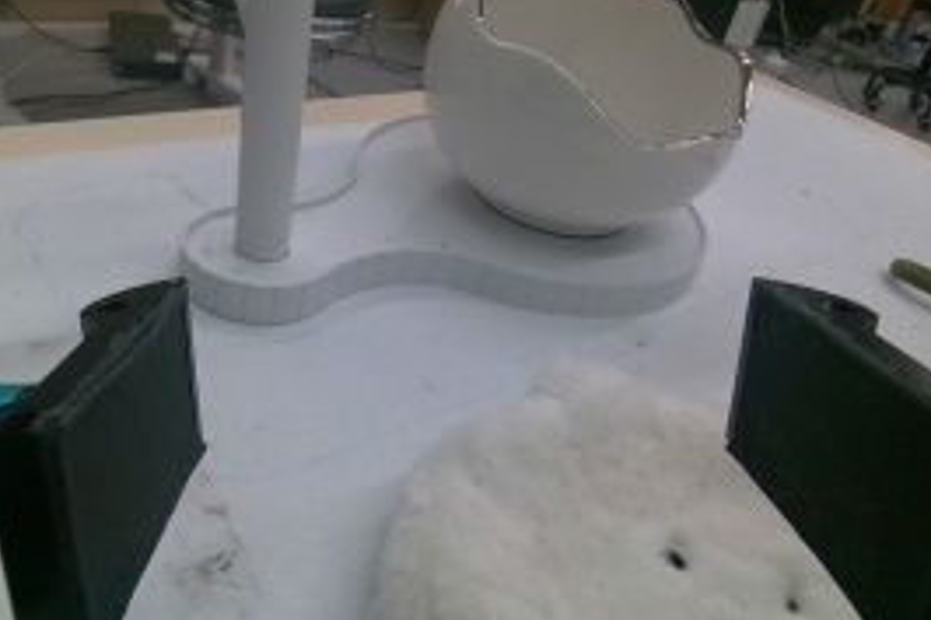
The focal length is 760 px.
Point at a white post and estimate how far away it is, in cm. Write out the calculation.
Position in the image: (260, 183)
Opposite edges: (242, 77), (305, 81)
Apparent size = sqrt((305 - 242)^2 + (81 - 77)^2) = 63 px
True size: about 1.9 cm
Distance = focal length * true size / apparent size = 760 * 1.9 / 63 = 22.9 cm
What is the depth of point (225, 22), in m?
1.046
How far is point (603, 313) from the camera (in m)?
0.303
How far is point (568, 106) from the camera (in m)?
0.265
